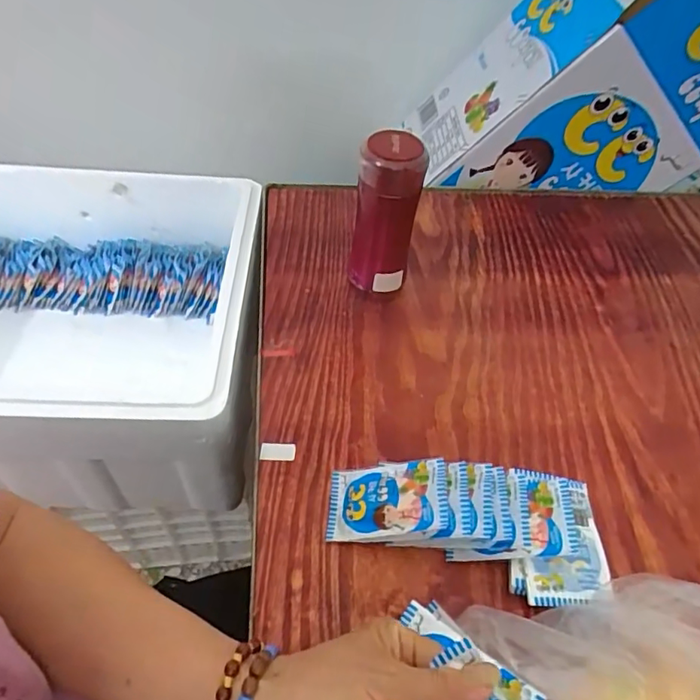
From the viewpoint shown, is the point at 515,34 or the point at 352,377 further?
the point at 515,34

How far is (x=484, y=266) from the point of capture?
2.217 feet

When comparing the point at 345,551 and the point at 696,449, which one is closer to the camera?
the point at 345,551

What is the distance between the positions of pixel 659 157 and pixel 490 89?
0.897ft

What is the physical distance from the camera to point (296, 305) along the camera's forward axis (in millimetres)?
607

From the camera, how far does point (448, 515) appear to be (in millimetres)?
413

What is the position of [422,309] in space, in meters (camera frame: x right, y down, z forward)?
(0.088, -0.049, 0.622)

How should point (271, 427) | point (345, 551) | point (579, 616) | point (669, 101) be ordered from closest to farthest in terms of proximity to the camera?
point (579, 616)
point (345, 551)
point (271, 427)
point (669, 101)

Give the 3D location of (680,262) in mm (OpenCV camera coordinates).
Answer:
(459, -122, 713)

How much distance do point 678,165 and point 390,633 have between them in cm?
82.4

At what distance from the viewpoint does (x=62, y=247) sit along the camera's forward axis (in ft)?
2.637

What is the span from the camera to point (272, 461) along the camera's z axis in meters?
0.479

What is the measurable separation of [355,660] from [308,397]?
0.940 feet

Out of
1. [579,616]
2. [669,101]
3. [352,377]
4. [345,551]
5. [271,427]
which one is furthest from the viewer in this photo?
[669,101]

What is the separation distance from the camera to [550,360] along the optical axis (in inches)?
22.96

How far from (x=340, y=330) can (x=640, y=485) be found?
1.119 ft

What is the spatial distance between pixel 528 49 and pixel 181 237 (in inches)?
22.65

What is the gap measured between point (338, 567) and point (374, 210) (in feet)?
1.116

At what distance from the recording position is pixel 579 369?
578 mm

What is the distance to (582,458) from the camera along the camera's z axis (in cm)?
50.5

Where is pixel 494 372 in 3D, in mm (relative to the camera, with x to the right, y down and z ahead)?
(160, 25, 569)

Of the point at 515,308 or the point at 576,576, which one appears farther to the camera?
the point at 515,308

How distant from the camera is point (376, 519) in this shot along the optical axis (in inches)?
16.90
